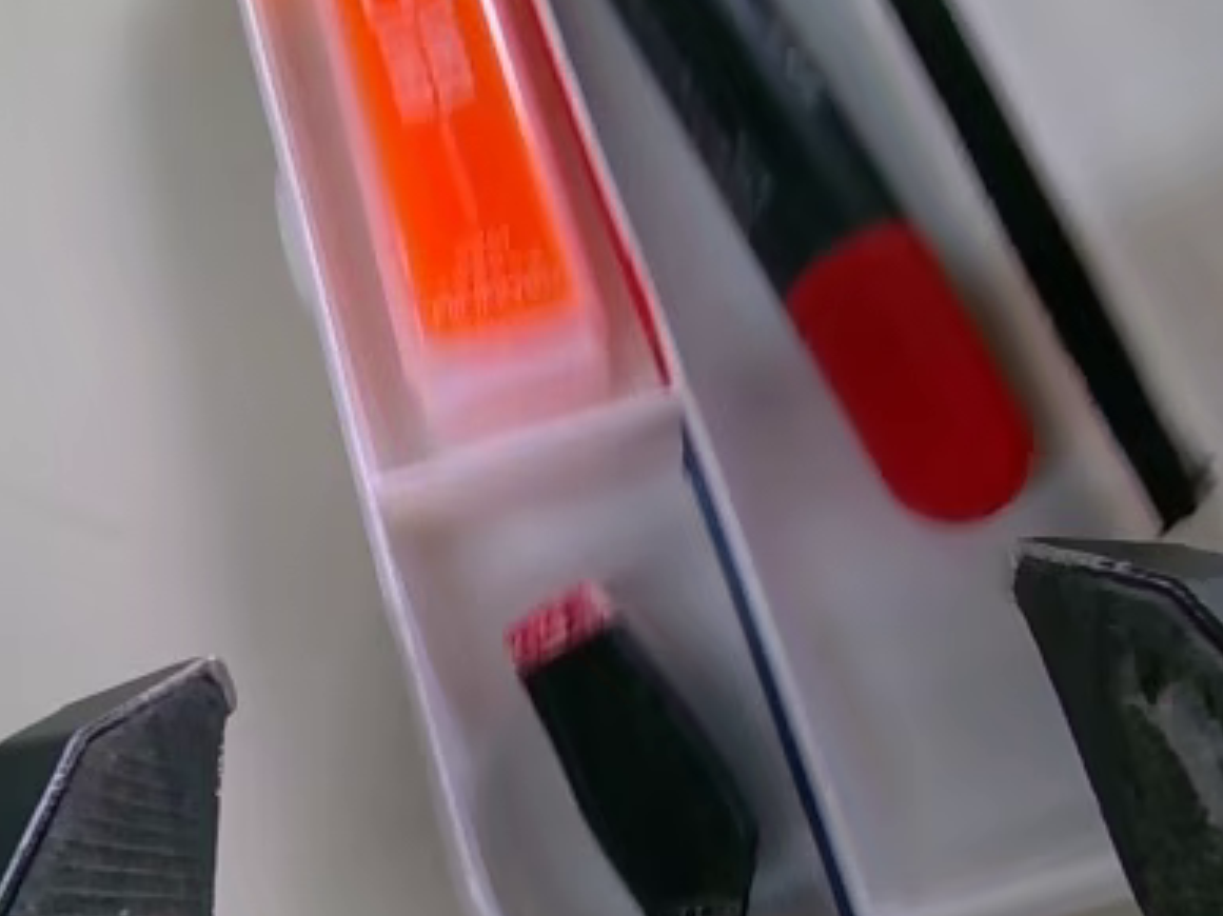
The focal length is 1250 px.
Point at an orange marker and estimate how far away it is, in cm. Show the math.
Position in the image: (475, 238)
Endpoints: (355, 146), (530, 104)
Span in the image = sqrt((530 - 355)^2 + (146 - 104)^2) = 180 px
Real span ≈ 2.2 cm
Distance from the camera = focal length * real span / span in the image = 1250 * 2.2 / 180 = 15.3 cm
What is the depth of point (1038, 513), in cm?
14.8
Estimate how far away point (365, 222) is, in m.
0.159
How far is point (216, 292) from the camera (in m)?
0.175
